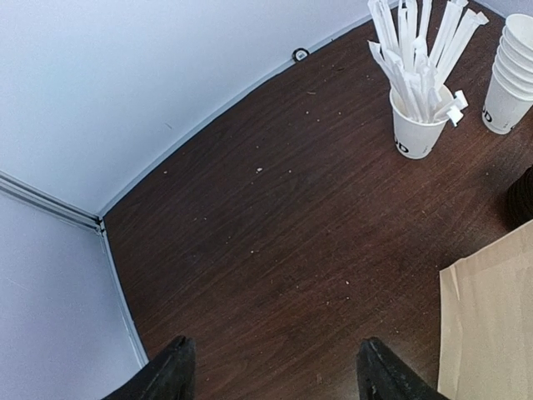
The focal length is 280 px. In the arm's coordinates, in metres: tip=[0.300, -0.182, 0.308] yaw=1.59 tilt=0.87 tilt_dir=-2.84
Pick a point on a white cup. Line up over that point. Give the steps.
White cup: at (415, 137)
Spot straight below the gripper: (343, 328)
Offset right in the image ≈ 0.125 m
Offset up in the image ≈ 0.234 m
Image right, in the arm's axes = (cos(yaw), sin(yaw)) = (cos(1.59), sin(1.59)) = (-0.019, 1.000)
Image up, in the arm's axes = (-sin(yaw), cos(yaw)) = (-1.000, -0.019)
Move = offset right × image right + offset up × image up = 0.125 × (-0.019, 1.000) + 0.234 × (-1.000, -0.019) = (-0.236, 0.121) m
Target = tip + move = (0.300, -0.182) + (-0.236, 0.121) = (0.064, -0.061) m
Distance to move = √((-0.236)² + 0.121²) = 0.265 m
Lined up to begin with (within 0.02 m)? 0.265 ≥ 0.02, so no
